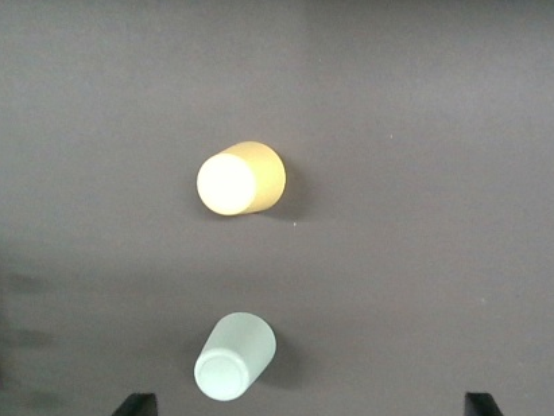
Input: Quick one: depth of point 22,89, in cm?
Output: 61.3 cm from the camera.
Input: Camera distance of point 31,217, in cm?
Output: Maybe 63.4 cm.
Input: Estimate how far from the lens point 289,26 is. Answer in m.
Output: Its depth is about 0.548 m.
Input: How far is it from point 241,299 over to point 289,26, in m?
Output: Just about 0.302 m.
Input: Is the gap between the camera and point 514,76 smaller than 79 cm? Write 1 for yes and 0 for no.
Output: 1
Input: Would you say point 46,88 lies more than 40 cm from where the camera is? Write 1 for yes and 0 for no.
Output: 1
